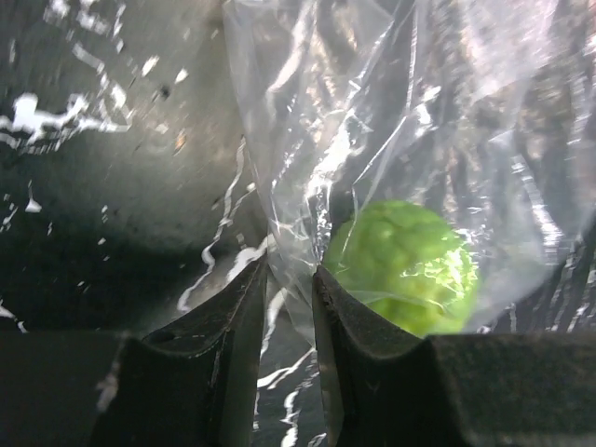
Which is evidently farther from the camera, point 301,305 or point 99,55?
point 301,305

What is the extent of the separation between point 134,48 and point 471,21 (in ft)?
0.633

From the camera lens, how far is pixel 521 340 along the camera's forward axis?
0.033m

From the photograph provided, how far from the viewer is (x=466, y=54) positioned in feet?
0.713

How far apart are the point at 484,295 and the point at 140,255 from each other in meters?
0.255

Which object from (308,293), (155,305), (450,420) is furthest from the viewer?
(308,293)

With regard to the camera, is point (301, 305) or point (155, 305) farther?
point (301, 305)

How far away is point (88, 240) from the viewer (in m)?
0.134

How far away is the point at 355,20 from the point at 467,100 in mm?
99

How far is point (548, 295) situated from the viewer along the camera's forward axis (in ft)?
1.122

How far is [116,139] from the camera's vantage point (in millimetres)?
133

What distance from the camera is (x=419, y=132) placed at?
0.210m

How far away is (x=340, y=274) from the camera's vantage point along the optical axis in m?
0.174

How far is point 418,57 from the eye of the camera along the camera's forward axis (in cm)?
19.7

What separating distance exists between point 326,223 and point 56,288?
0.387 ft

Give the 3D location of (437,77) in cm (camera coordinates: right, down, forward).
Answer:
(8.4, -8.5, 20.8)

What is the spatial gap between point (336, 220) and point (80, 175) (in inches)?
4.51

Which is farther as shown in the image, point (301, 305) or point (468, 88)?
point (468, 88)

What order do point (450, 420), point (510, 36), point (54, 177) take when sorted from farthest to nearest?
point (510, 36), point (54, 177), point (450, 420)

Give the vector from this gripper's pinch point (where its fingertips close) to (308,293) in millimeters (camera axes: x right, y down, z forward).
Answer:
(10, 15, 34)

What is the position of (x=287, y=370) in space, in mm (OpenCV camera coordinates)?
(-2, 77, 195)

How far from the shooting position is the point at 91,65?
125mm

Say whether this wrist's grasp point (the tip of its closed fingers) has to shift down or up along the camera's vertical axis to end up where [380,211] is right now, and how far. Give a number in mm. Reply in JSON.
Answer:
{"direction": "up", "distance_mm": 26}

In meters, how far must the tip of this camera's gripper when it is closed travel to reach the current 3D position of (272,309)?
0.041

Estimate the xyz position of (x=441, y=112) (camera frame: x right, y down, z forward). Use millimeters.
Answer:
(90, -68, 217)

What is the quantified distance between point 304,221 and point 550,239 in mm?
270

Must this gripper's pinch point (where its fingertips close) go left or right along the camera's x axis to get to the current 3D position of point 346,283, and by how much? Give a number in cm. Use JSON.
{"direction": "right", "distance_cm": 2.8}
